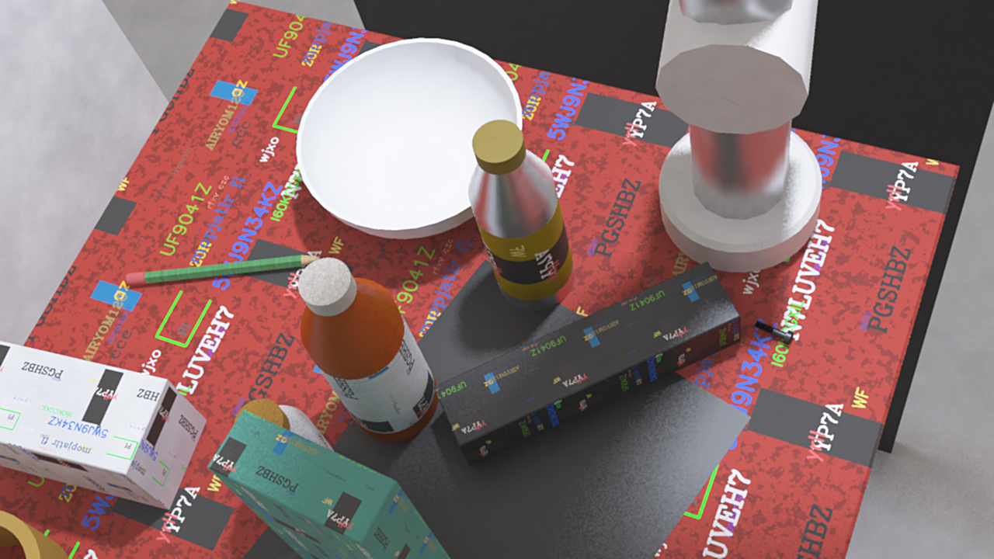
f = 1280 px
1. How far does the bottle near [366, 351] sit from the box near [95, 425], in m? Format: JSON
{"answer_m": 0.196}
2. What's the distance from my viewpoint to the box near [95, 425], in m? Format: JSON
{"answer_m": 0.800}
3. Which of the two, the bottle near [366, 351] or the pencil near [219, 269], is further from the camera? Format: JSON
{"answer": "pencil"}
4. Give me the depth of pixel [360, 526]. Answer in m. Format: JSON
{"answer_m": 0.629}
5. What's the depth of pixel [429, 123] in this frame, in m? Format: JSON
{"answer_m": 0.949}
6. Estimate depth: pixel [320, 321]. Answer in m. Format: JSON
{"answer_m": 0.721}
7. Based on this photo, what's the distance between the pencil near [219, 269] and pixel [320, 321], in m? Format: JSON
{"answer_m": 0.220}
